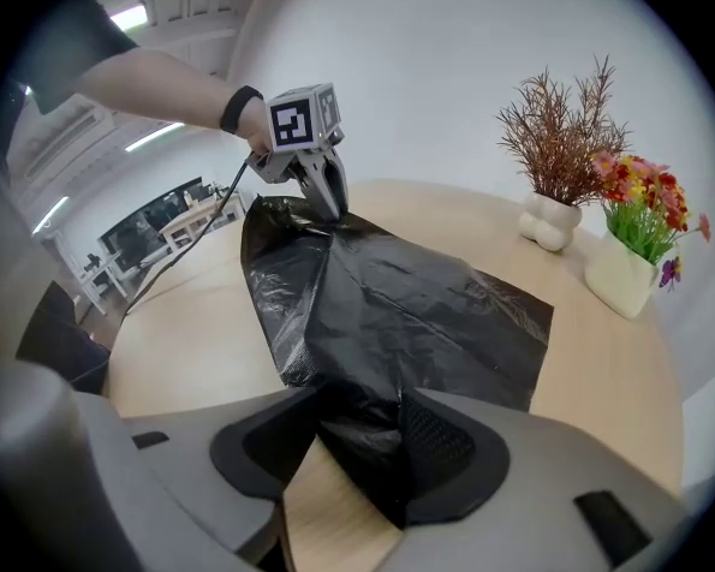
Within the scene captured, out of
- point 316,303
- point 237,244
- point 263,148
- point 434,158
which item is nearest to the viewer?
point 316,303

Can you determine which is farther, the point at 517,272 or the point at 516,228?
the point at 516,228

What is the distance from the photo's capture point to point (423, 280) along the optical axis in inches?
6.16

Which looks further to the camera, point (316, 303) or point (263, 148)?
point (263, 148)

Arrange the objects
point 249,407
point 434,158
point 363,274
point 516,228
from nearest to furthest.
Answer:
1. point 249,407
2. point 363,274
3. point 516,228
4. point 434,158

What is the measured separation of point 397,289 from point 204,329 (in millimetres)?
214

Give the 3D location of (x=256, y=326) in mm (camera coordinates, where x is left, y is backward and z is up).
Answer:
(96, -156, -38)

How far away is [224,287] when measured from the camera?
0.761ft

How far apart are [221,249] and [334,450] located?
451 mm

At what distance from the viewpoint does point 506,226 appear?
29.7 centimetres

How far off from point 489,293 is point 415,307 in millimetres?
72

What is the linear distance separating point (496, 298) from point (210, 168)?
532.5cm

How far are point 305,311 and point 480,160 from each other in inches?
29.44

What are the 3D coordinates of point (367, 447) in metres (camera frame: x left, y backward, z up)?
(-0.005, -0.079, -0.088)

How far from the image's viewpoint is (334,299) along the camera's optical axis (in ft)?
0.490

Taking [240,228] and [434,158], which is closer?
[240,228]

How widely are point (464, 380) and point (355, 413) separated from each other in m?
0.072

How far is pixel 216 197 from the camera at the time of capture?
1.424m

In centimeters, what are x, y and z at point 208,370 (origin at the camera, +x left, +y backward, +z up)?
(13.5, -12.7, -7.5)

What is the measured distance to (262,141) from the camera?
0.193m

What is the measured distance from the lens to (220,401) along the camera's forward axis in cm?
10.8

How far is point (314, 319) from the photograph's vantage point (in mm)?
139

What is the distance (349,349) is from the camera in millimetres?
120
